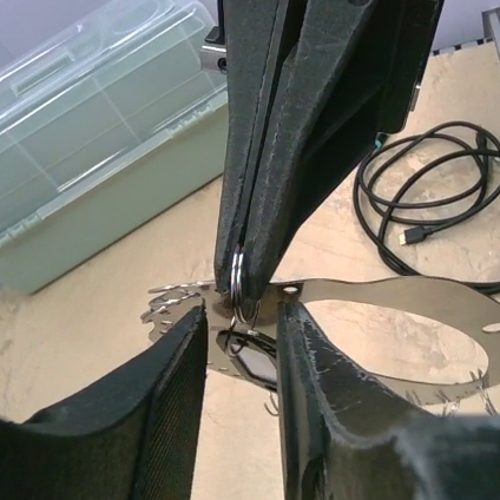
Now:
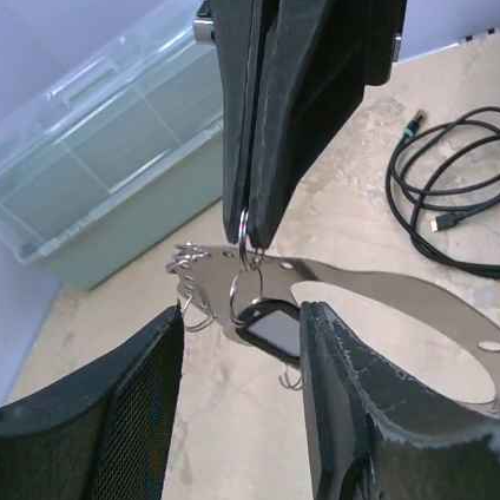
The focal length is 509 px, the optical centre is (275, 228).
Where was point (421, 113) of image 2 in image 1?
hidden
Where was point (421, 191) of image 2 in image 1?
[389, 203]
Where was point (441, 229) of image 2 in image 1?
[410, 243]
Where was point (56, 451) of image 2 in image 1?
on the gripper
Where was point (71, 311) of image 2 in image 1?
[9, 317]
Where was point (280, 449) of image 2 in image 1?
[238, 472]
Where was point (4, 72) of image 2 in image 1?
out of view
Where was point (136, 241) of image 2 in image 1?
[85, 243]
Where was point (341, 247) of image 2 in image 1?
[306, 257]
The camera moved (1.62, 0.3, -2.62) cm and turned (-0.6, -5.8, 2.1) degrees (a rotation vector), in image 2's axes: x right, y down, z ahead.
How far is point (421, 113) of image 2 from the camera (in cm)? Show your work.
Match in image 1: hidden, so can't triangulate
Estimated depth: about 63.3 cm
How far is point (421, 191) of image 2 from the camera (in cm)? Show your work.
Match in image 1: (389, 203)
Lens distortion: small
Without the rotation = (389, 203) rotated by (0.6, 5.8, -2.1) degrees = (444, 192)
Parallax in x = 444 - 421 = 23 px
Pixels from centre = 444 - 275 = 169 px
Depth = (focal length * move right - pixels from centre * move ahead) / parallax = (509 * 1.62 - 169 * (-2.62)) / 23 = (824.58 - (-442.78)) / 23 = 1267.36 / 23 = 55.1 cm
